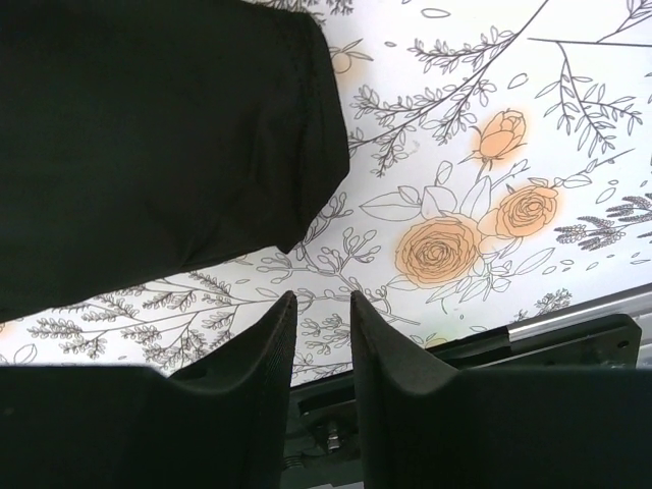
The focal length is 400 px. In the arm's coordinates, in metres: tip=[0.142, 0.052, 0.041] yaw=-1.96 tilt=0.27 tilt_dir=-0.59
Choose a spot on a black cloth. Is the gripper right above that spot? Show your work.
Black cloth: at (173, 132)
Spot straight below the gripper: (319, 247)
Offset right in the image ≈ -0.048 m
Offset up in the image ≈ 0.057 m
Image right, in the arm's axes = (cos(yaw), sin(yaw)) = (cos(-1.96), sin(-1.96)) = (-0.379, -0.925)
Image up, in the arm's axes = (-sin(yaw), cos(yaw)) = (0.925, -0.379)
Move = offset right × image right + offset up × image up = -0.048 × (-0.379, -0.925) + 0.057 × (0.925, -0.379) = (0.071, 0.023) m
New position = tip + move = (0.142, 0.052) + (0.071, 0.023) = (0.213, 0.075) m
Distance to move = √(0.071² + 0.023²) = 0.075 m
Lined up (within 0.02 m)? 0.075 ≥ 0.02, so no
